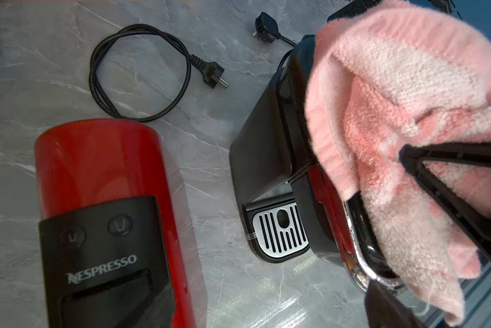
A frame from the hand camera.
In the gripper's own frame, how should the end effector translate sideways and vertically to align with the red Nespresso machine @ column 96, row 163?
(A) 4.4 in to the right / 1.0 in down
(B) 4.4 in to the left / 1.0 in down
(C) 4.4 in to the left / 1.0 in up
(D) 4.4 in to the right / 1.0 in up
(C) 4.4 in to the left / 1.0 in up

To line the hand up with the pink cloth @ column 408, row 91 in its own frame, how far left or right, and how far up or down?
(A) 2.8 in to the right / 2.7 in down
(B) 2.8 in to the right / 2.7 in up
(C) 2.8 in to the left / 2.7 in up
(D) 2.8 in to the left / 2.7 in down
(B) 2.8 in to the right / 2.7 in up

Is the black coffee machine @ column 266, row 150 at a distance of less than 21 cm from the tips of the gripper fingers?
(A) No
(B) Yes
(B) Yes

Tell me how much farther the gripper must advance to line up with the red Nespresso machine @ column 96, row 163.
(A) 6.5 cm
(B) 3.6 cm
(A) 6.5 cm

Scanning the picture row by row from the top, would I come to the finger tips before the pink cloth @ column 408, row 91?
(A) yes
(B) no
(B) no

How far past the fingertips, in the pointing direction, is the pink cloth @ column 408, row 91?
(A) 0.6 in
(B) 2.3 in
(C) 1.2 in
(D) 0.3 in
(B) 2.3 in

